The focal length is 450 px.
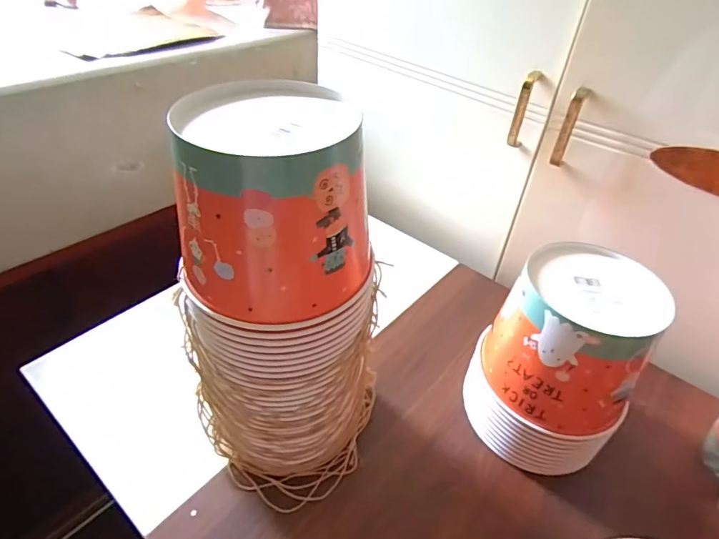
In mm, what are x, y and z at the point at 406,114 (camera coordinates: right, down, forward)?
(98, -323, 943)

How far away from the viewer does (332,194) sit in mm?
304

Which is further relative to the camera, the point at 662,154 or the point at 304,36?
the point at 304,36

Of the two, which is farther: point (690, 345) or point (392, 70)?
point (392, 70)

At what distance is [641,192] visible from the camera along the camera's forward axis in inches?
23.41

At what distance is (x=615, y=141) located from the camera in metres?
0.575

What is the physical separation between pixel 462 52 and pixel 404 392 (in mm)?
673

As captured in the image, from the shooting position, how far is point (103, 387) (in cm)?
66.2

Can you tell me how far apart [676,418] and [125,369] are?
0.760 meters

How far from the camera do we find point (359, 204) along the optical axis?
0.348 meters

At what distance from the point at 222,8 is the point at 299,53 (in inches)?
11.81

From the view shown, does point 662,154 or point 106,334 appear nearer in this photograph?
point 662,154

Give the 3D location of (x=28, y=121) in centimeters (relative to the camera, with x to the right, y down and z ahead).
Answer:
(-56.2, -25.0, 76.6)

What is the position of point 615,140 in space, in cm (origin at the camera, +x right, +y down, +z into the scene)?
(32.5, -16.4, 57.4)

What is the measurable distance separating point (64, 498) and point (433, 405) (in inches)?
37.89

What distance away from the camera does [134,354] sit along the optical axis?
0.685m

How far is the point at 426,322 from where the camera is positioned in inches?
26.30

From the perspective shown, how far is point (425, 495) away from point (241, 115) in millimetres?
408

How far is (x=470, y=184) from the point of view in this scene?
0.950 meters

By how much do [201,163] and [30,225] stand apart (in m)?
0.791

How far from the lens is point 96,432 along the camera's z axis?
67.4 centimetres

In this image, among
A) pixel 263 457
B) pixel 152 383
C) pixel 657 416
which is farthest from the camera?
pixel 152 383

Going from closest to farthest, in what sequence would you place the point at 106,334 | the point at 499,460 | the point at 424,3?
the point at 499,460 → the point at 106,334 → the point at 424,3
